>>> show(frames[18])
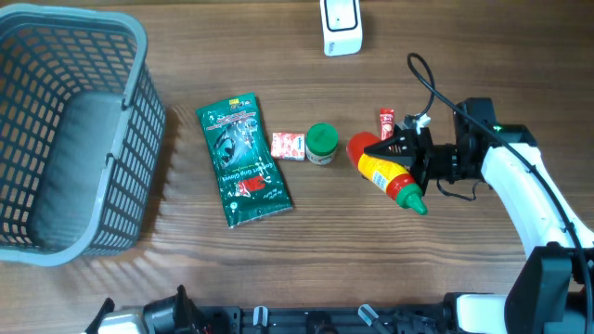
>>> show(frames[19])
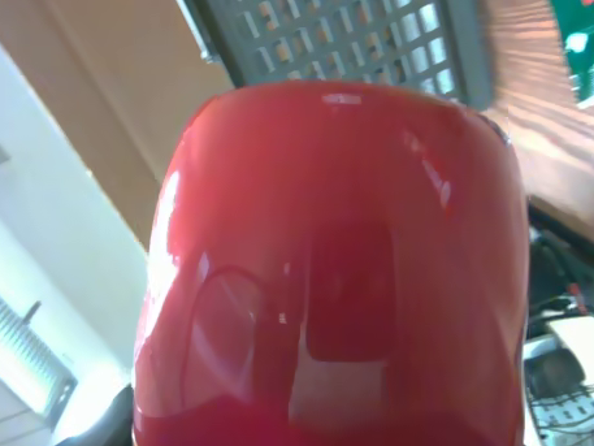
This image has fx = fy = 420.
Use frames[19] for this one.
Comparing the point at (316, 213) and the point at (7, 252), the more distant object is the point at (7, 252).
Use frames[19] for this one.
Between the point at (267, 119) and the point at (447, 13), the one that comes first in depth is the point at (267, 119).
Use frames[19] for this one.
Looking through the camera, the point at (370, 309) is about 2.5 in away.
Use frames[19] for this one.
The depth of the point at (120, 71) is 36.7 in.
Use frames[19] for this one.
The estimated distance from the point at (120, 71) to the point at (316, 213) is 39.8 in.
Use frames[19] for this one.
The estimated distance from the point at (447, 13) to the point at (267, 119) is 18.1 in.
